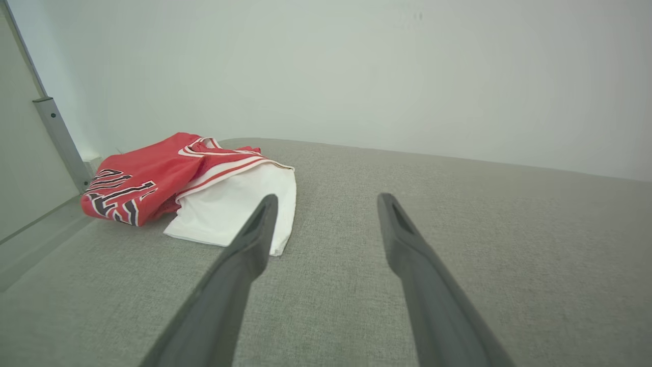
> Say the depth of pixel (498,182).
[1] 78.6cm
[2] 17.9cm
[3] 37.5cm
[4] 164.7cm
3
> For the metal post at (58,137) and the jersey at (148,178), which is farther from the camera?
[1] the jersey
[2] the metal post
2
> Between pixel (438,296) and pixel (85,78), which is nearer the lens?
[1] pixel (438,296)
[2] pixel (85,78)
1
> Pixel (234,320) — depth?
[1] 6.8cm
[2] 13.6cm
1
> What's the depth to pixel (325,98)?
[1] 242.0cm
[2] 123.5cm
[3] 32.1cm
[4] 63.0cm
4
